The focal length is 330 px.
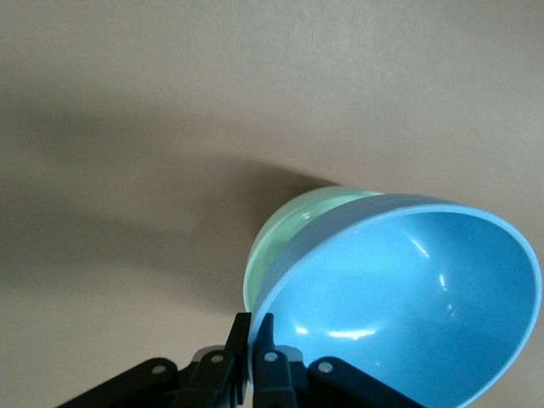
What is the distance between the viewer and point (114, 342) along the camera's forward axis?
27.2cm

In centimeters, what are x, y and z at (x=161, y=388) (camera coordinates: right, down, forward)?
(-3.6, 5.8, 10.4)

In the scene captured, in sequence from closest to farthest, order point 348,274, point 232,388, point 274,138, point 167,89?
point 232,388, point 348,274, point 167,89, point 274,138

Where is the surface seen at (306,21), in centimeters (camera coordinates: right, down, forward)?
(2.0, -11.7, 20.5)

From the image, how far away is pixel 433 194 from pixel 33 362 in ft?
1.165

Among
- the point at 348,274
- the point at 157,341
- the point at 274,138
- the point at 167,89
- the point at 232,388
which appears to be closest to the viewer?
the point at 232,388

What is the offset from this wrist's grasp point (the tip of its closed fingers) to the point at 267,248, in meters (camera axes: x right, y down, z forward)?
(0.005, -0.035, 0.057)

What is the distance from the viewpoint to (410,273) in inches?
7.22

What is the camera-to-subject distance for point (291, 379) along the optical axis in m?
0.107

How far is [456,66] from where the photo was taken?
234 mm

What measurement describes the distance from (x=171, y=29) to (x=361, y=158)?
154 mm

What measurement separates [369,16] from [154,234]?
20.9cm

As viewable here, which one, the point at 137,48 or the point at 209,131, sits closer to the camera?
the point at 137,48

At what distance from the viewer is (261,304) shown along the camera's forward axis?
129 mm

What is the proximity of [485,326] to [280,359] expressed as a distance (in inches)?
4.30

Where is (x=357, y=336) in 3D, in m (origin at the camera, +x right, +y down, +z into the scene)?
(0.047, 0.073, 0.187)

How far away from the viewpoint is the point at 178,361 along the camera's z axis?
0.960 ft

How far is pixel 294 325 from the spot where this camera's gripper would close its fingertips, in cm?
2.8

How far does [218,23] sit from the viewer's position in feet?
0.645

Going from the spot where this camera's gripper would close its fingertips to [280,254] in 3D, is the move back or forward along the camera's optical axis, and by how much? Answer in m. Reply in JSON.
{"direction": "back", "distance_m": 0.018}

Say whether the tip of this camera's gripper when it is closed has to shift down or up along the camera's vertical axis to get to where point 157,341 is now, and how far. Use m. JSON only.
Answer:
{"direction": "down", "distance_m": 0.052}

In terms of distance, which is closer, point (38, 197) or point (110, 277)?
point (38, 197)

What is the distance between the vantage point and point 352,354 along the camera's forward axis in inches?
7.23

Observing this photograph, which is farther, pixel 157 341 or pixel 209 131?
pixel 157 341

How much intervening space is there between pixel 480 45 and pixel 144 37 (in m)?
0.226

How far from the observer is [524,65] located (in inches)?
9.55

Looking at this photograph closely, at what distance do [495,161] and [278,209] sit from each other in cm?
18.6
